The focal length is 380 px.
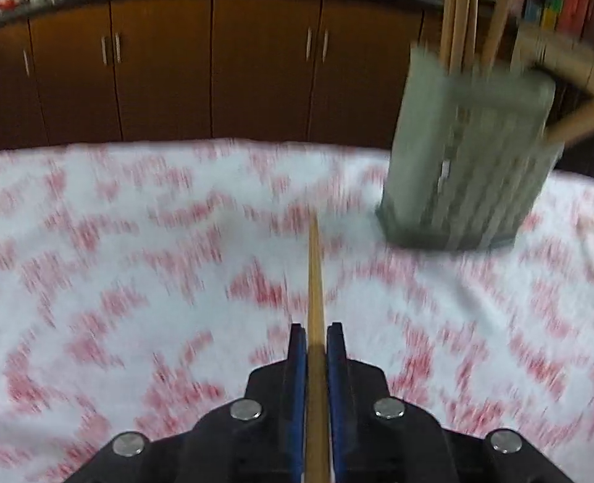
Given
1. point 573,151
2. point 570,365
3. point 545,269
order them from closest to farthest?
point 570,365, point 545,269, point 573,151

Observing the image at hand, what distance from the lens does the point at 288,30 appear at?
1.179 metres

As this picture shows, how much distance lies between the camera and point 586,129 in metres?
0.211

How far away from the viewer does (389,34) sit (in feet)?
3.936

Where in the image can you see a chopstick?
(316, 285)

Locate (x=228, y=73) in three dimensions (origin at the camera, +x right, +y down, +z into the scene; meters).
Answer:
(-0.256, -0.609, 1.273)

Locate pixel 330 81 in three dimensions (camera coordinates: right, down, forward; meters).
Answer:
(0.120, -0.596, 1.321)

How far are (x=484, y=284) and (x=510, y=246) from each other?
2.66 inches

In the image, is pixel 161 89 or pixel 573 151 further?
pixel 161 89

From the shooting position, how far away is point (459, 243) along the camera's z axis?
28.2 centimetres

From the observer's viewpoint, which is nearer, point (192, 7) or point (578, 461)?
point (578, 461)

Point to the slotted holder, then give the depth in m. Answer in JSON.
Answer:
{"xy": [466, 168], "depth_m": 0.237}

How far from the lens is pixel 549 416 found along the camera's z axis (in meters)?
0.179

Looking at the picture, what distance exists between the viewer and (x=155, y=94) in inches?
51.01

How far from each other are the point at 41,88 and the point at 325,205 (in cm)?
149.5

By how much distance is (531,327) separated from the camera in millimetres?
234

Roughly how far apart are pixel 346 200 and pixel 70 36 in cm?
137.4

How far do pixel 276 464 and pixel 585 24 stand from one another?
219.8cm

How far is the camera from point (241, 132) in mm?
1442
